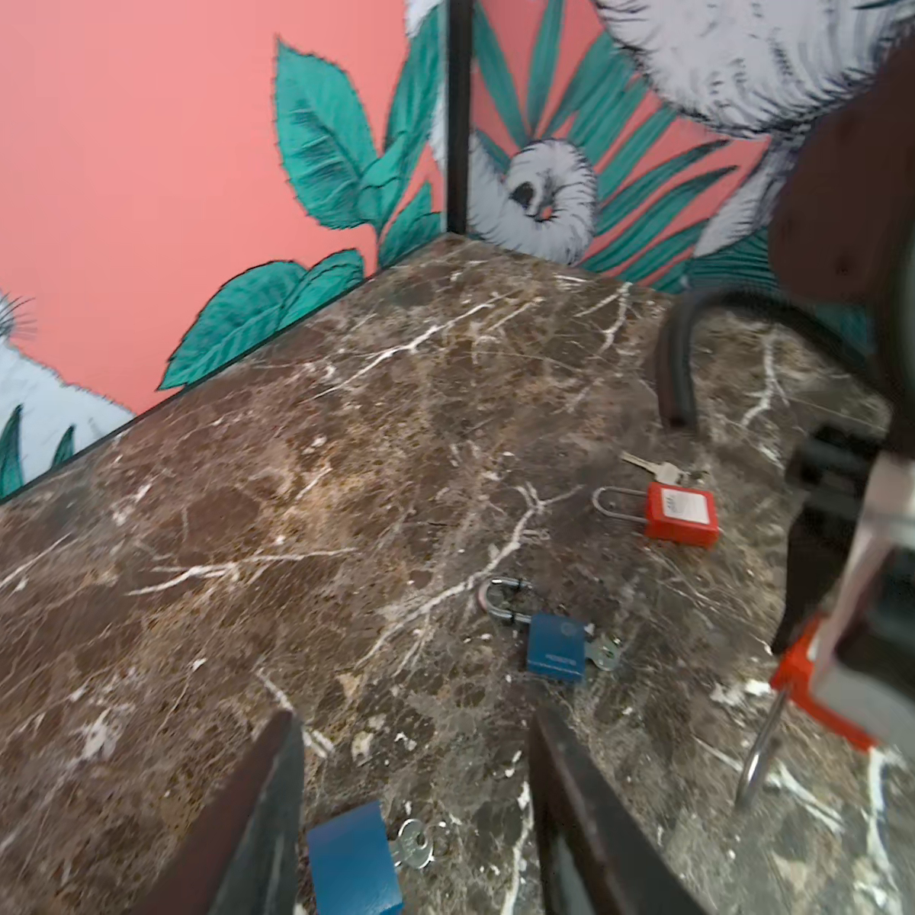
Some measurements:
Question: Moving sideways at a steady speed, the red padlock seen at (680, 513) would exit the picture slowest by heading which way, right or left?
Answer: left

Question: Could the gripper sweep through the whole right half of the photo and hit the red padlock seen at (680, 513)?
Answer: yes

